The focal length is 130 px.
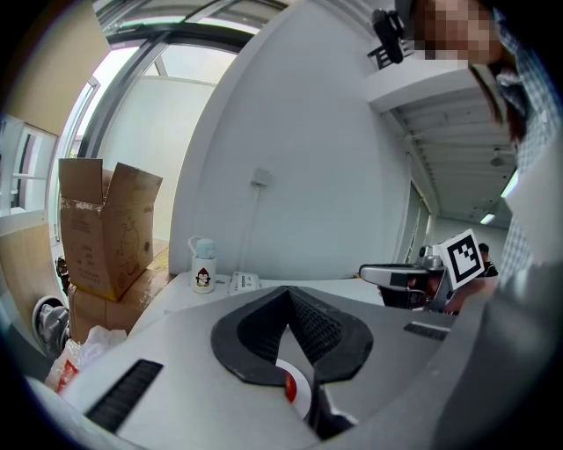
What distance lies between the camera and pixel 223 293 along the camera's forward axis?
419 mm

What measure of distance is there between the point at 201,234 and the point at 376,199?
1.374m

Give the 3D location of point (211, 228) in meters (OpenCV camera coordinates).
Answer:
(-0.342, 0.024, 0.582)

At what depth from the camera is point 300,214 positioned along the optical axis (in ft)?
2.515

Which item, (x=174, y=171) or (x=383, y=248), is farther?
(x=383, y=248)

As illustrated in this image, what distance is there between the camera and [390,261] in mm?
1437

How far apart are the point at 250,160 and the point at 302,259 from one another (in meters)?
0.646

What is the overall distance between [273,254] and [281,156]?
545 millimetres

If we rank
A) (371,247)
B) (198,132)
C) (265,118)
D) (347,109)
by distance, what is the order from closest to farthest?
(198,132) < (265,118) < (347,109) < (371,247)

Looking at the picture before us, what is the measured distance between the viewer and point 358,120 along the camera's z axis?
0.875 m

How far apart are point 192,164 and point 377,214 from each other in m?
1.468

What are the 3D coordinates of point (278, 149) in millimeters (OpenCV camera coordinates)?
(-30, -397, 655)

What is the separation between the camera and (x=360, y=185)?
3.142 feet

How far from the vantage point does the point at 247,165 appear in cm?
60.7

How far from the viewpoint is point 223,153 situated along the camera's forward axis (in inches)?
21.70

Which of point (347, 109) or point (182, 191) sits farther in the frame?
point (347, 109)

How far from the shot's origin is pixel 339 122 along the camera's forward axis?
793mm

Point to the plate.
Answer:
(301,393)
